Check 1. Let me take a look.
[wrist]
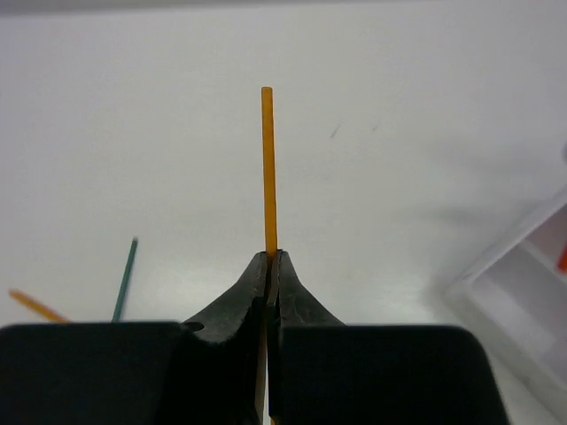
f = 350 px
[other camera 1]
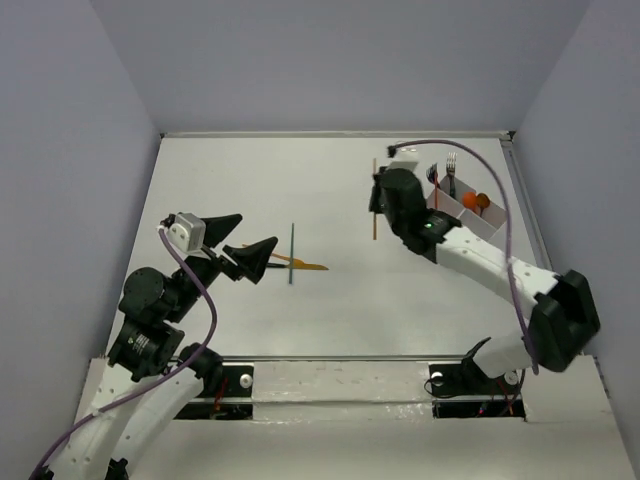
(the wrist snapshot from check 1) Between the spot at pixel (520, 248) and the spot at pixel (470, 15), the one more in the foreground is the spot at pixel (520, 248).
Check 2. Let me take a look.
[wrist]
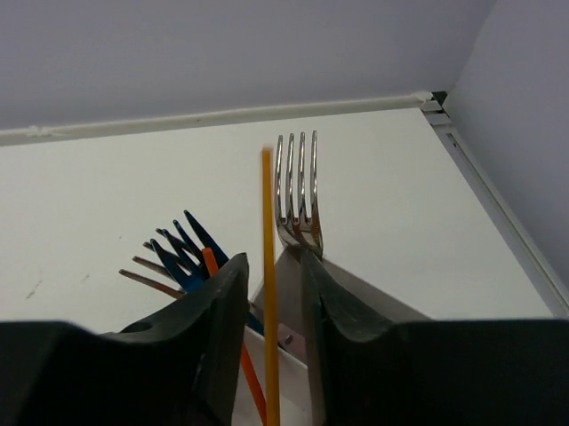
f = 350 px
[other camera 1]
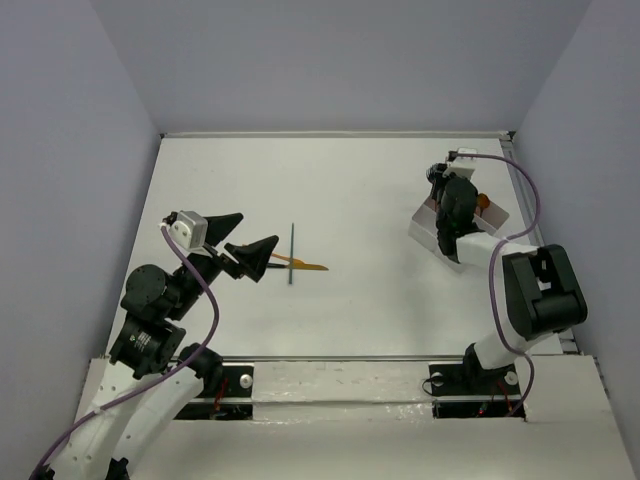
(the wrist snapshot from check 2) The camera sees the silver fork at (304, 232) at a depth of 0.168 metres.
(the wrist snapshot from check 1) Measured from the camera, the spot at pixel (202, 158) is 0.384 metres away.
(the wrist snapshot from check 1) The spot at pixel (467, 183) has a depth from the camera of 0.338 metres.
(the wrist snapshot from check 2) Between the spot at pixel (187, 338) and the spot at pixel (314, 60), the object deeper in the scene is the spot at pixel (314, 60).
